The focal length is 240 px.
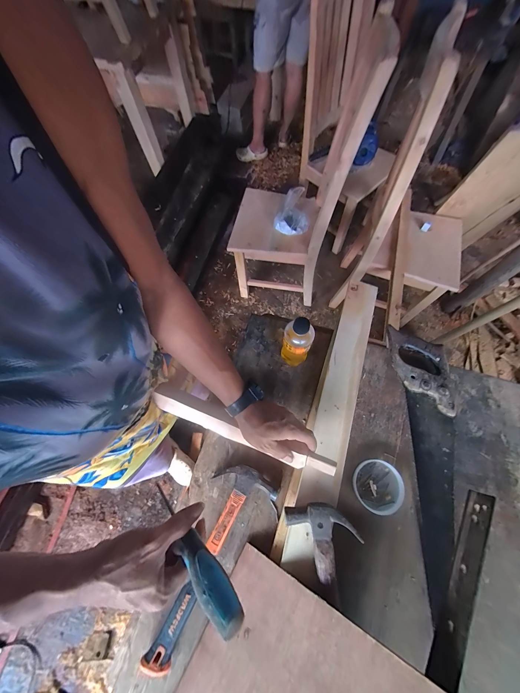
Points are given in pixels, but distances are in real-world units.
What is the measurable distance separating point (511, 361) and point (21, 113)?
6.470 ft

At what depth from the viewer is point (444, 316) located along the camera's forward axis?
1451mm

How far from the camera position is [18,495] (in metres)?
1.131

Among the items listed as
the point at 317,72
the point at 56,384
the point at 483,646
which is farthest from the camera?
the point at 317,72

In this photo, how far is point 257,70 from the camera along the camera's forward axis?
1.778 meters

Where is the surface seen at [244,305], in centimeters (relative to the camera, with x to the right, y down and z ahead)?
(-10.1, -27.0, 157.2)

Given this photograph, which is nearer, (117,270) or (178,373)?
(117,270)

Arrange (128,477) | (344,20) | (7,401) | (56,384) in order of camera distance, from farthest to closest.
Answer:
(344,20) > (128,477) > (56,384) > (7,401)

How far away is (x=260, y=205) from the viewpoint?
135.9 centimetres

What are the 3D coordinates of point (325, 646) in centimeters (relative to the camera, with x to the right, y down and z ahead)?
(9.6, 44.1, 35.0)

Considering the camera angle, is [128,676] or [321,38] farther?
[321,38]

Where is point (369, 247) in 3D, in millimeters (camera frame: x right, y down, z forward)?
(507, -457, 1100)

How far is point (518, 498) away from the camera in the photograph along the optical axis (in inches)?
18.03

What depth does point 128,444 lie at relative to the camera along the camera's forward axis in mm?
517

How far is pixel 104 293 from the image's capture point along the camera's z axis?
0.220 metres

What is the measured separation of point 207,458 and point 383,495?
1.174 ft

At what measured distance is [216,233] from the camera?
1.732 metres

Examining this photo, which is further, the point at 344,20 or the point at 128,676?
the point at 344,20

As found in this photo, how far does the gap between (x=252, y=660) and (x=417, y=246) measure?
147.7 centimetres

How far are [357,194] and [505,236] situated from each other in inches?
44.05

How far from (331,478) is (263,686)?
11.74 inches

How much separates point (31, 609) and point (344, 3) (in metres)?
2.006

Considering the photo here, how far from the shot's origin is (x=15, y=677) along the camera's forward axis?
0.947 metres
